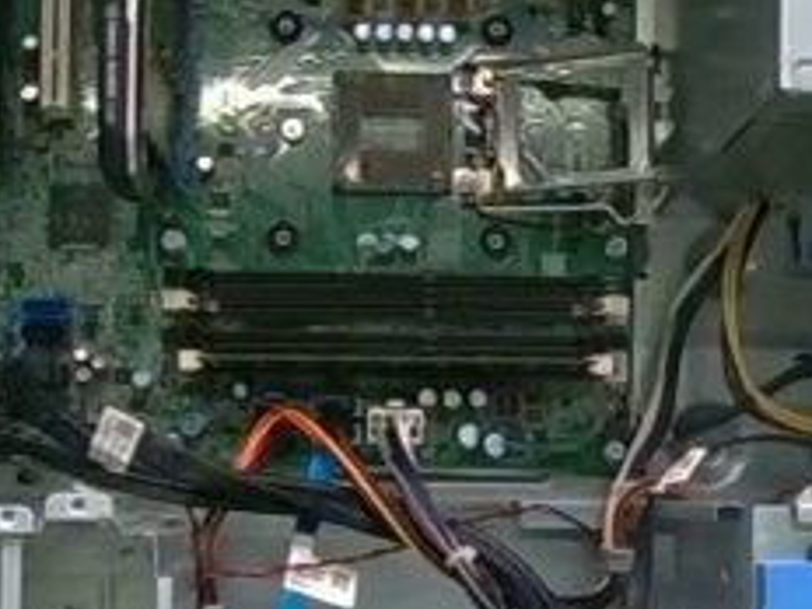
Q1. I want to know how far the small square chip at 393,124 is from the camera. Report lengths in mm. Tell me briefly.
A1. Along the camera's viewing axis, the small square chip at 393,124 is 489 mm out.

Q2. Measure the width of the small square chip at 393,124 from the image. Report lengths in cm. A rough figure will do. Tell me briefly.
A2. The estimated width of the small square chip at 393,124 is 4 cm.

